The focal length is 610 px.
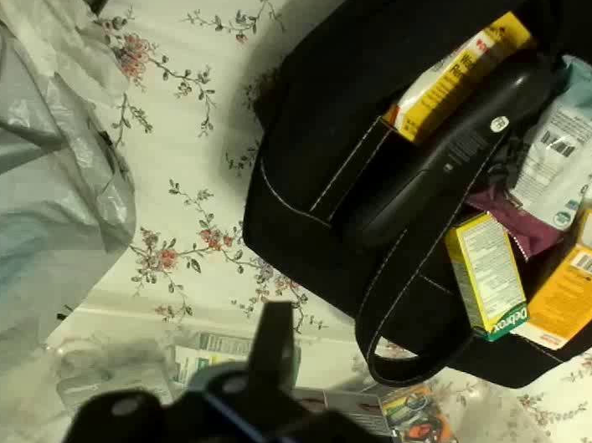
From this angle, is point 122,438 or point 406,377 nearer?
point 122,438

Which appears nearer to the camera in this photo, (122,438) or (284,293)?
(122,438)

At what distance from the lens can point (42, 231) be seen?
1.423 ft

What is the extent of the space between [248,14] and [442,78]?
171mm

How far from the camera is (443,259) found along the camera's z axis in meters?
0.509

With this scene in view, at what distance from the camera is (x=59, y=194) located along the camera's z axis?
451 millimetres

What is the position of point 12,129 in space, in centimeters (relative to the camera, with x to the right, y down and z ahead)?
(-20.6, -6.7, 47.3)

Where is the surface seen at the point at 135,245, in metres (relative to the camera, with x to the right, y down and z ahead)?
(-0.147, 0.023, 0.583)

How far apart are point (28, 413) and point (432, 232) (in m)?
0.469

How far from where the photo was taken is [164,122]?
0.534 meters

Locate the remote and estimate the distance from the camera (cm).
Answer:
(439,155), 42.5 cm

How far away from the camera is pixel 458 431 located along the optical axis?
27.02 inches

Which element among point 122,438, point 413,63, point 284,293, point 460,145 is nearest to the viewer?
point 122,438

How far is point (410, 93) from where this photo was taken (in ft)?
1.380

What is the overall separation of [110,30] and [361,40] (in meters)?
0.220

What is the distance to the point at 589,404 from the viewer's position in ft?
2.194

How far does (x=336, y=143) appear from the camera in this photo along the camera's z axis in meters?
0.432

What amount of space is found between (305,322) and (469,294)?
186 millimetres
